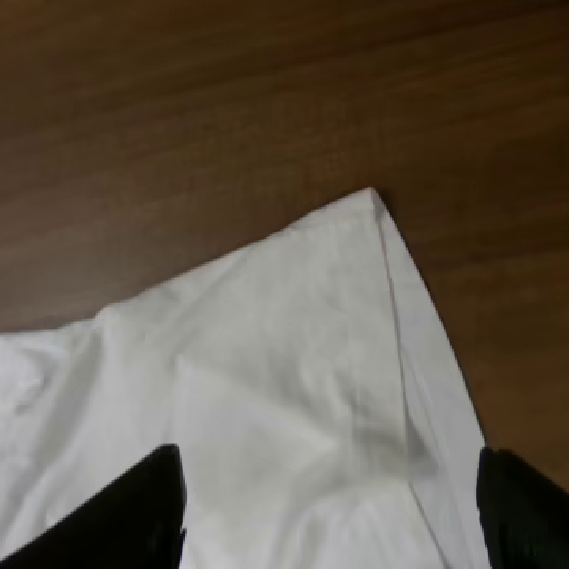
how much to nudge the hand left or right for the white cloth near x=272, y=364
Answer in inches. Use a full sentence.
Lining my fingers up with the white cloth takes a sideways move of 1.5 inches left.

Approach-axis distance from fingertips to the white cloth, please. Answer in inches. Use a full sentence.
Depth-wise, along the approach, the white cloth lies in front of the fingers by 6.4 inches.

